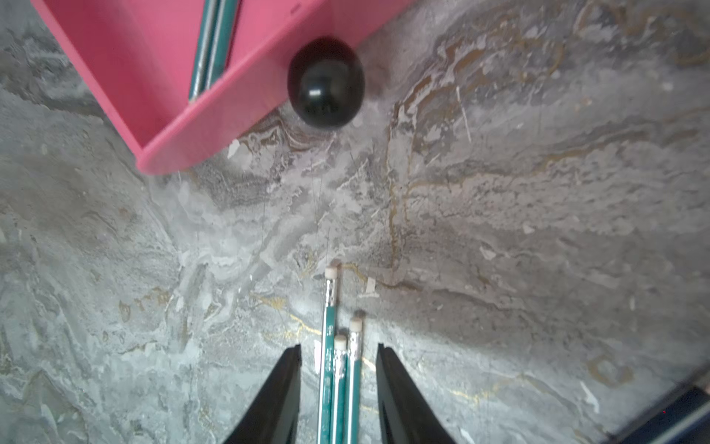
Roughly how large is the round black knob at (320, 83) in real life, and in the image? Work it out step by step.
Physical size ≈ 2.9 cm
Edges: (287, 83), (364, 83)
Size in the image = 364 − 287 = 77 px
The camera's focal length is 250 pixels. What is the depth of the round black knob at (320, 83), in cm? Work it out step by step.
Distance = focal length × physical size ÷ size in the image = 250 × 2.9 ÷ 77 = 9.4 cm
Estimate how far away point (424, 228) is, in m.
0.128
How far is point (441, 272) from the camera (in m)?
0.126
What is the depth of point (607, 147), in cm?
10.5
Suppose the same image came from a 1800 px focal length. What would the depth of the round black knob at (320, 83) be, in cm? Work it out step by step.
Distance = focal length × physical size ÷ size in the image = 1800 × 2.9 ÷ 77 = 67.8 cm
